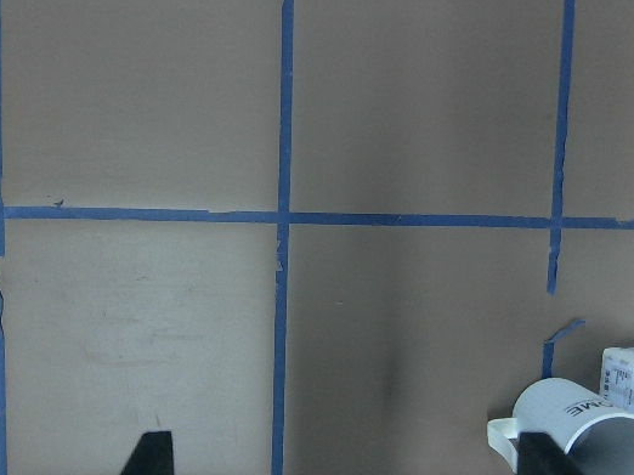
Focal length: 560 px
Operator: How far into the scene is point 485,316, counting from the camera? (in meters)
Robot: ~0.502 meters
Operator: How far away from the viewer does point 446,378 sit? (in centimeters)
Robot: ~50.3 centimeters
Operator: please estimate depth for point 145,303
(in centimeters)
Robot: ~47.8 centimeters
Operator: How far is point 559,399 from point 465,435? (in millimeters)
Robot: ~89 millimeters
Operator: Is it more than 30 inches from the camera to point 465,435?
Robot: nope
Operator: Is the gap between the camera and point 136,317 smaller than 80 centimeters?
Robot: yep
